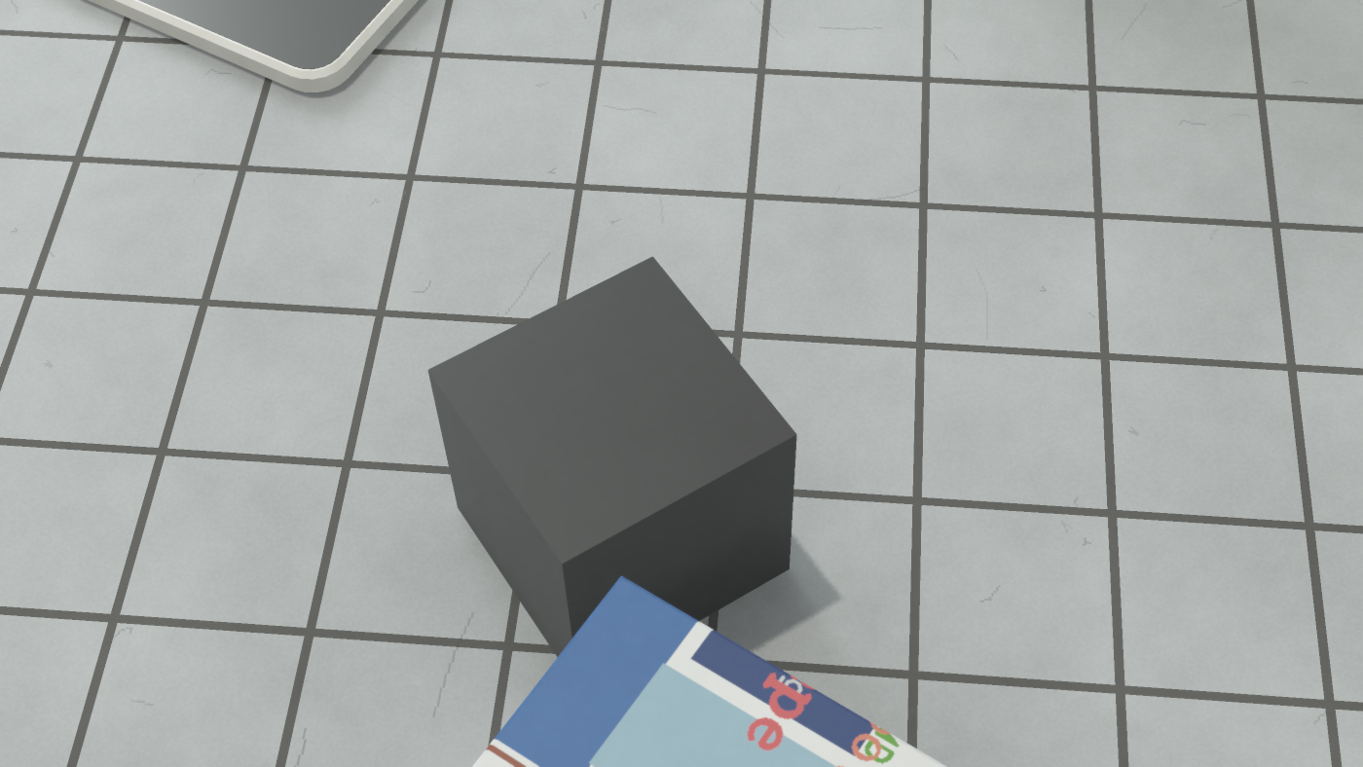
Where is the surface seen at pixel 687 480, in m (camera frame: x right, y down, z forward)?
(0.001, 0.019, 0.373)

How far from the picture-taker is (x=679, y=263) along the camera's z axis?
1.548 feet

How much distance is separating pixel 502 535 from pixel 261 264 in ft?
0.377

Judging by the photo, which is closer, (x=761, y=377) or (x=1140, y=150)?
(x=761, y=377)

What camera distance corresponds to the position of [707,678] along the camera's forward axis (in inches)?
13.07

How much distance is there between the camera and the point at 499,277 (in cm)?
47.0

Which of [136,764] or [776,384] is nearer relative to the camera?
[136,764]

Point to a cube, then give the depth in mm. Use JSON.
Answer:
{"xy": [617, 456], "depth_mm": 377}

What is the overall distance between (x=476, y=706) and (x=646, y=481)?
0.224 feet

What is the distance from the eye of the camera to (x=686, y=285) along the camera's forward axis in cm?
46.8

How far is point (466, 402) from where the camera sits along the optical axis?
15.14 inches

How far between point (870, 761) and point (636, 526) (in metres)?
0.071

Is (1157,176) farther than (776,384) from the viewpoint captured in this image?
Yes

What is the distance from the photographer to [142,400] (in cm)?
45.1

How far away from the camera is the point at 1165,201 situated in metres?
0.480

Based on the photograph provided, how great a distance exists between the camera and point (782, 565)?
419 mm

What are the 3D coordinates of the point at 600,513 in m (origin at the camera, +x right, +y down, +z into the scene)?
(-0.015, 0.025, 0.369)

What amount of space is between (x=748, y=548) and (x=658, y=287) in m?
0.057
